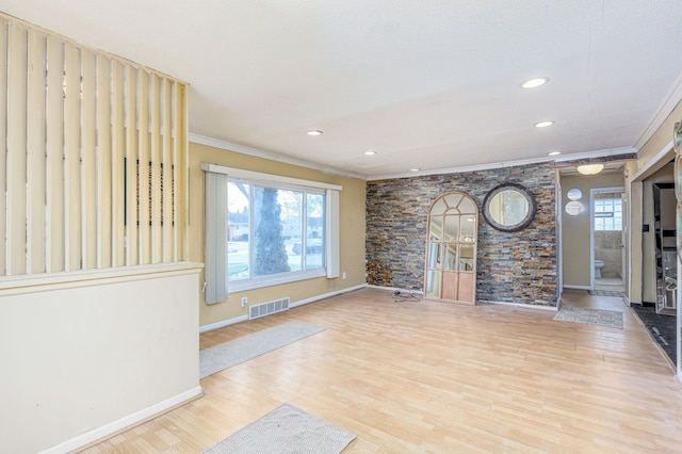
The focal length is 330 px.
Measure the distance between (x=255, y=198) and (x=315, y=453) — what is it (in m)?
3.48

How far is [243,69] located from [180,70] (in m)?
0.45

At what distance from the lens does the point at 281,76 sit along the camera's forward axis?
2.34 metres

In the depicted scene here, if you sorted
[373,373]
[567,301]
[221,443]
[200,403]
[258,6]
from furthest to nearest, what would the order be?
[567,301], [373,373], [200,403], [221,443], [258,6]

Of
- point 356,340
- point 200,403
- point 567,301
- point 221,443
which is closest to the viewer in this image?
point 221,443

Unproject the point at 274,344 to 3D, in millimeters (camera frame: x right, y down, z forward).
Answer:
(-724, 1280, 3568)

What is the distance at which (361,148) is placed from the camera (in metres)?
4.46

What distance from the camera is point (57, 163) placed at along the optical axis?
1.91 meters

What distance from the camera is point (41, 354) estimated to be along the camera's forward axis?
179 cm

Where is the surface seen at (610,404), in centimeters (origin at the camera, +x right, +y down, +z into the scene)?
(192, 127, 234)

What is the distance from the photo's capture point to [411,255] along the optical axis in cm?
643

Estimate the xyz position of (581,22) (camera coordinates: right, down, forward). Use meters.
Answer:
(1.25, -1.06, 1.70)

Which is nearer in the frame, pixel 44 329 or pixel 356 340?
pixel 44 329

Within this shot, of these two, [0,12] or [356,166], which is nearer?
[0,12]

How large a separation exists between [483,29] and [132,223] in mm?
2434

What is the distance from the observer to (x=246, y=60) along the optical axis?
6.98 ft

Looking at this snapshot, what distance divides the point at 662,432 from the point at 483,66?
8.36 ft

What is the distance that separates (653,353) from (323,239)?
449 cm

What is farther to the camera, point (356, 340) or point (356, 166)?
point (356, 166)

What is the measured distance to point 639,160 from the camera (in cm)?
437

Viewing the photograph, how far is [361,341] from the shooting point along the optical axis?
3682 millimetres

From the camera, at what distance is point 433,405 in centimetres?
236

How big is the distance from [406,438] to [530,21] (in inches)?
95.5
